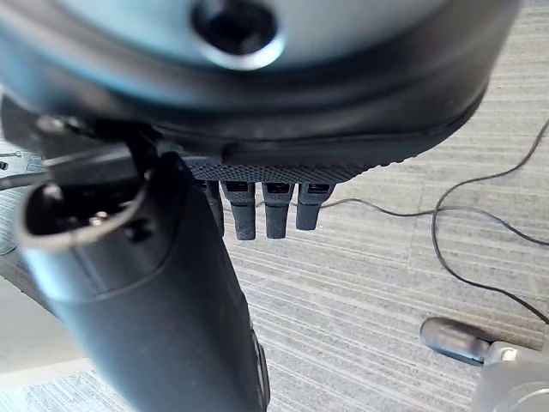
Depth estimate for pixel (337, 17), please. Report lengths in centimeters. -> It's 4.2 cm away.
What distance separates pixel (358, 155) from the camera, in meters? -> Estimated at 0.070 m.
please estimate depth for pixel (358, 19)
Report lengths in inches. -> The depth is 1.7 in.
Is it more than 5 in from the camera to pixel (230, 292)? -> no
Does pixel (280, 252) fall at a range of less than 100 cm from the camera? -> yes
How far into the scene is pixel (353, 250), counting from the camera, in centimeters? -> Estimated at 67.6 cm.
